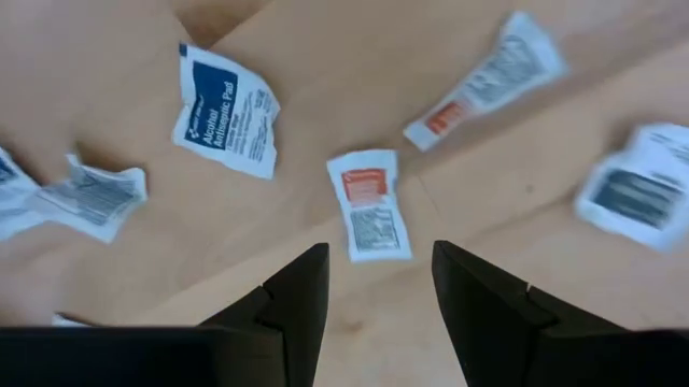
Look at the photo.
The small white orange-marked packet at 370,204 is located 6.3 cm from the end effector's fingertips.
